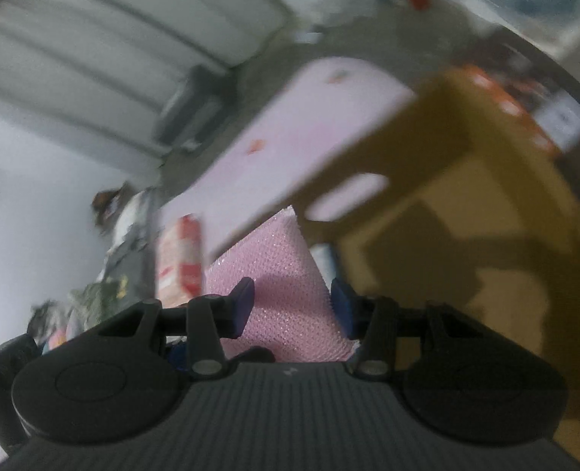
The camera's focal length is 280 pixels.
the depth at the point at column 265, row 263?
0.14 metres
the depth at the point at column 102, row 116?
2.23 metres
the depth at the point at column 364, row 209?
0.26 metres
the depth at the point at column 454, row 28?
0.80 metres
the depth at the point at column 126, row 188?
2.77 metres
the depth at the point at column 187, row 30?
1.67 metres
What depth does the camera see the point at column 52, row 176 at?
2.31 metres
